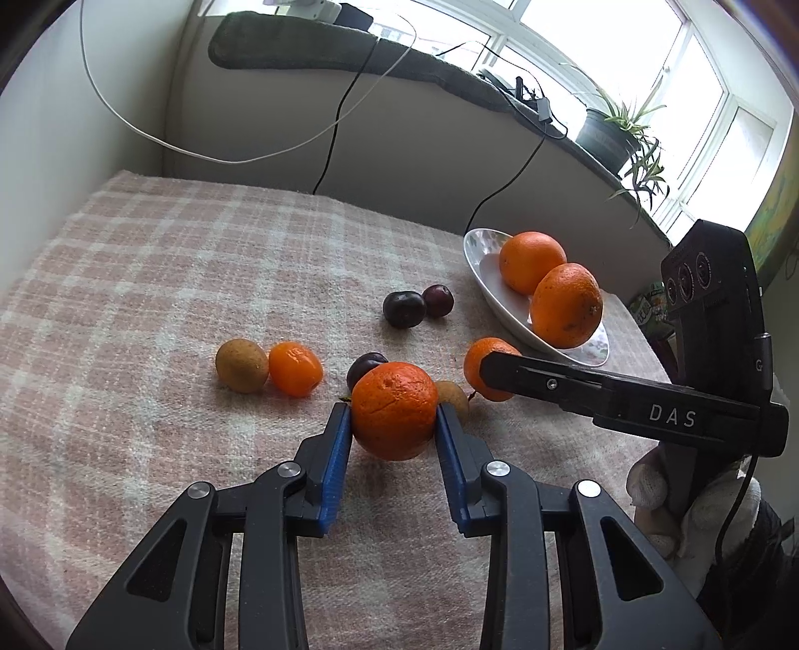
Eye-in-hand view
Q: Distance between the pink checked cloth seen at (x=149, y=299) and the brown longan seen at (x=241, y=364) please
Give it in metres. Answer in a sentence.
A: It comes to 0.086 metres.
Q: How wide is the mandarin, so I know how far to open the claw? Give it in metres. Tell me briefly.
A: roughly 0.032 metres
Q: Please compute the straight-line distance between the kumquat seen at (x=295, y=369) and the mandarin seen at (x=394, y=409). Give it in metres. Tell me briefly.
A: approx 0.056 metres
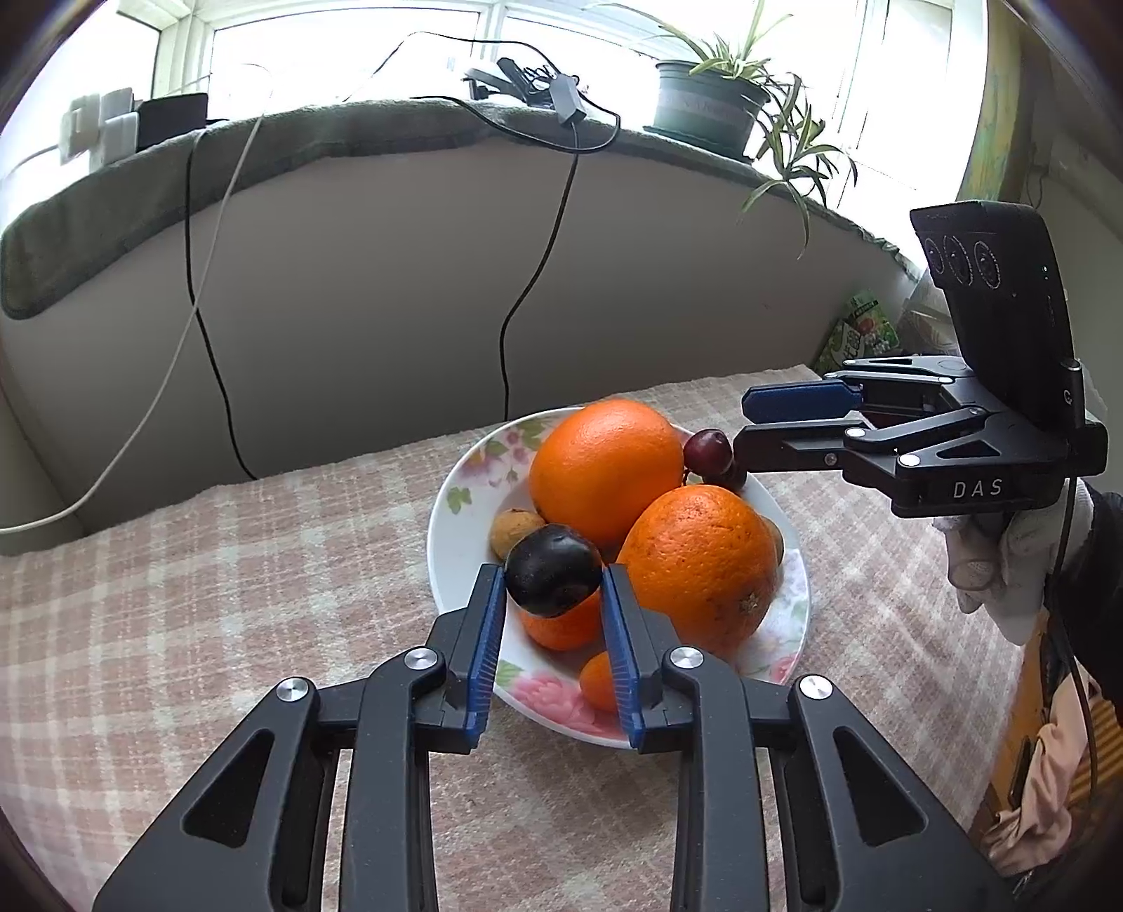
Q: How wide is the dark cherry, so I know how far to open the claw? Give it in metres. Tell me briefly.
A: roughly 0.026 metres
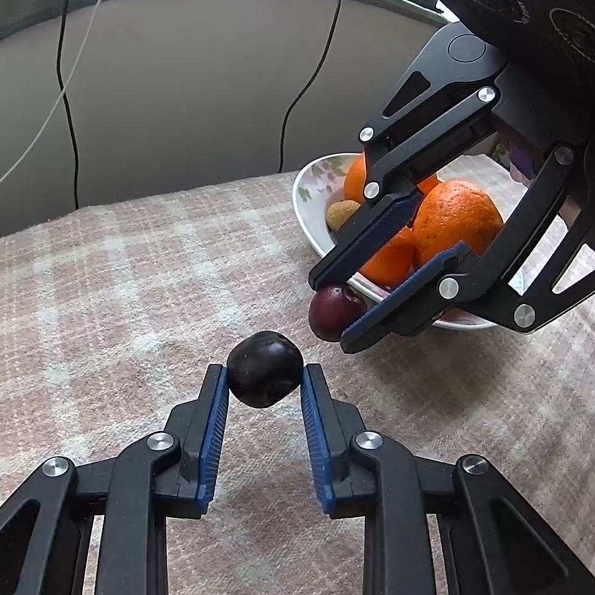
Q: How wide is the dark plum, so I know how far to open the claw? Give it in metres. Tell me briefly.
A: roughly 0.027 metres
